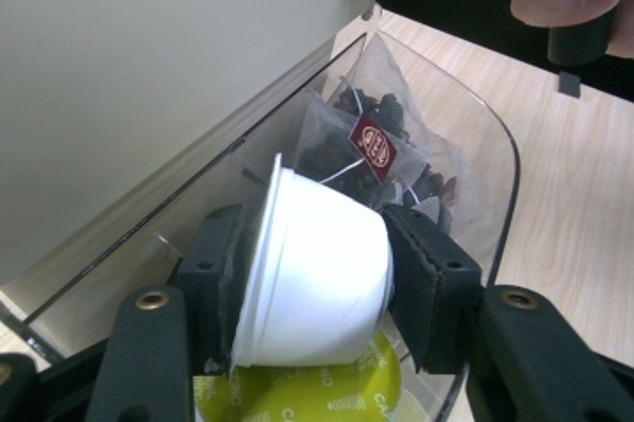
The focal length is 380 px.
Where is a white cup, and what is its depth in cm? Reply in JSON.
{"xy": [319, 285], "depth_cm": 7.5}
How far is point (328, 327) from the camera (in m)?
0.08
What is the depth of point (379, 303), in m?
0.08
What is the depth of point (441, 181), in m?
0.16
